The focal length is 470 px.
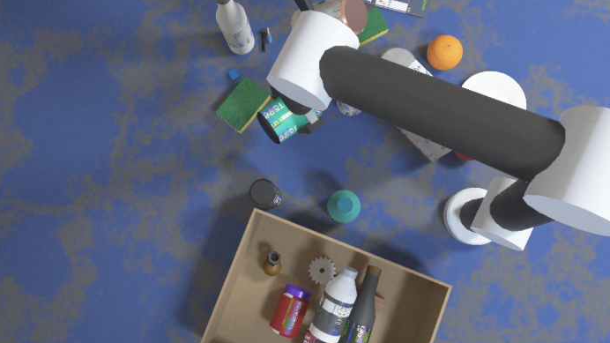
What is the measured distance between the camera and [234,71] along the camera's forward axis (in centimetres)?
106.8

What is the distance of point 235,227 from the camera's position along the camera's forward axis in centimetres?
103.5

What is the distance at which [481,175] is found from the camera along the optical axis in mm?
1033

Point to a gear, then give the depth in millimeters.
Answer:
[320, 275], 991 millimeters

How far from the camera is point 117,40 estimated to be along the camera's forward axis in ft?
3.594

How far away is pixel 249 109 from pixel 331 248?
1.144 ft

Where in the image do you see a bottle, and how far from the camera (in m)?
[343, 206], 0.896 m

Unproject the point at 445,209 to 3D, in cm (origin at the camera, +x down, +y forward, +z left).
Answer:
(8.0, 101.1, -29.7)

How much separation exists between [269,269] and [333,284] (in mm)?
161

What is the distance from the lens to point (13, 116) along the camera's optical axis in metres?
1.080

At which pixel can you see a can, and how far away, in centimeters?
[264, 193], 90.7 centimeters

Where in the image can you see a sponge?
[243,104]

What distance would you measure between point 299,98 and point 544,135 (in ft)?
1.001

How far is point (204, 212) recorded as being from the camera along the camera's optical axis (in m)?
1.041

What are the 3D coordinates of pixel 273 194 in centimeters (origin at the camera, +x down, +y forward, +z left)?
(4.4, 90.7, 6.0)

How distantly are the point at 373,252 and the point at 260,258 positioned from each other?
243 millimetres

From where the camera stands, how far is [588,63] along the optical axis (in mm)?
1056

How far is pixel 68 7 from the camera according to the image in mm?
1109

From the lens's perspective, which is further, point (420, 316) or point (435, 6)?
point (435, 6)
